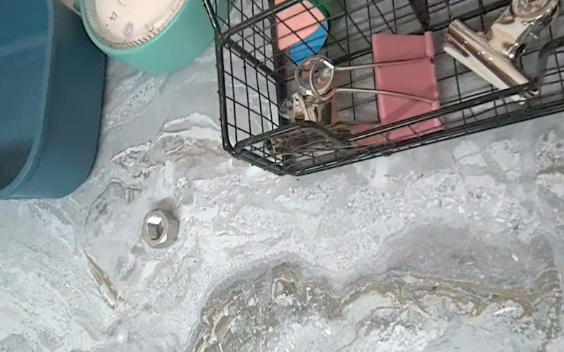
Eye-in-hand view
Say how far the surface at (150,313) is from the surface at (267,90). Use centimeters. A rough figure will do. 17 cm.
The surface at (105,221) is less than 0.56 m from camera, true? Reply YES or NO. YES.
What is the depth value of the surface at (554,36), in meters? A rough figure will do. 0.26 m.
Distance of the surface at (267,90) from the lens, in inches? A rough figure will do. 13 in.
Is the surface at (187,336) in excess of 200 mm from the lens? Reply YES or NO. YES.
